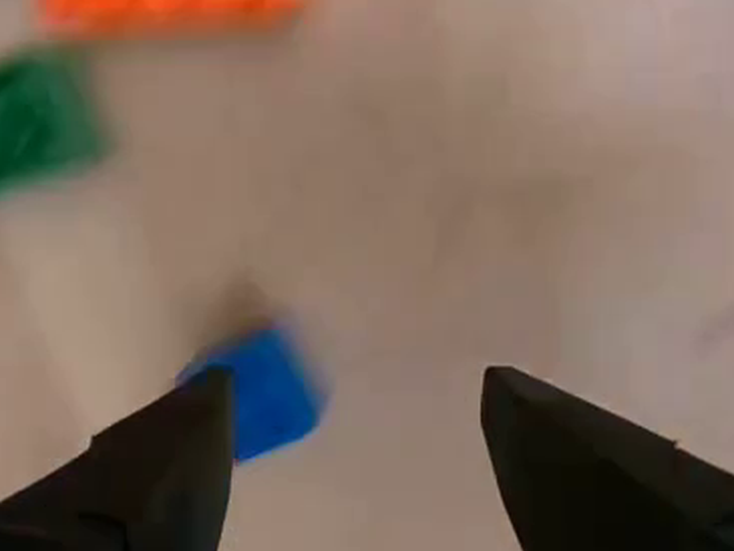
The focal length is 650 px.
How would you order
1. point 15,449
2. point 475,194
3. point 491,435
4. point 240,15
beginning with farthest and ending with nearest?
point 15,449 → point 475,194 → point 240,15 → point 491,435

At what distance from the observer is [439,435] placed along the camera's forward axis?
0.196 m

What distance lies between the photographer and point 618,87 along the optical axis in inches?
6.39

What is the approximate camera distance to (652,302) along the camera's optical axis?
6.99 inches

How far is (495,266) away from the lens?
0.179 m

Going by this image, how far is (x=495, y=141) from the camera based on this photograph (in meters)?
0.170

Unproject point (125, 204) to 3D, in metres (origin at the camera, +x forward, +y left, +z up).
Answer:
(0.186, 0.071, 0.021)

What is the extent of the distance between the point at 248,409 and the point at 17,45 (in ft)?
0.403

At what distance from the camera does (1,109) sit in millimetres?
157

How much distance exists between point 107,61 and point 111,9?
2.8cm

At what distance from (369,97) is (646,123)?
6.8 cm

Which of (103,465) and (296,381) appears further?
(296,381)

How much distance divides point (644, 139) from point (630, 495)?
0.117m

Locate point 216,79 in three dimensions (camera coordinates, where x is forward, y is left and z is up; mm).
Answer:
(174, 41, 53)

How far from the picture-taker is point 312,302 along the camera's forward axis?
0.617 feet

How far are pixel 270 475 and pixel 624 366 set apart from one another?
0.111m

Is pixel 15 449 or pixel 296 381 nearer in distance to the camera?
pixel 296 381

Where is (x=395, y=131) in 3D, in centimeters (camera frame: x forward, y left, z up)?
(17.1, -0.7, 3.8)

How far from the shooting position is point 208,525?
83 mm

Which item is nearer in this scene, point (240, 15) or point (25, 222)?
point (240, 15)

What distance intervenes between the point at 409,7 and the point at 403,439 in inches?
4.76

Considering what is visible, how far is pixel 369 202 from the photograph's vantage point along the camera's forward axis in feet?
0.583

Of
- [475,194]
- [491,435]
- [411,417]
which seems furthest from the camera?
[411,417]
